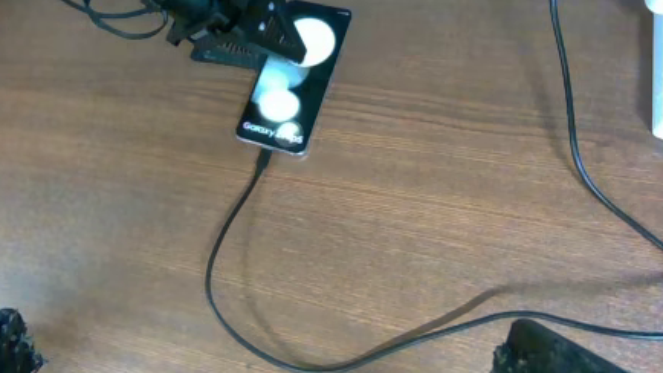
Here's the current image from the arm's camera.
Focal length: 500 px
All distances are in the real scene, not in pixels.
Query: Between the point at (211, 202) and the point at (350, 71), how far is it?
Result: 0.186 meters
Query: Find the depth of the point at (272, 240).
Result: 0.441 meters
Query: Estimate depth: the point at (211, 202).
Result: 0.461 meters
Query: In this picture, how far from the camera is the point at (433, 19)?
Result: 0.497 meters
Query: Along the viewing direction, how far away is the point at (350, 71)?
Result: 0.489 meters
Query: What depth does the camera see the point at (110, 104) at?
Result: 0.517 meters
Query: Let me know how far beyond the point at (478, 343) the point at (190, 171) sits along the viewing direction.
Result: 0.082 meters
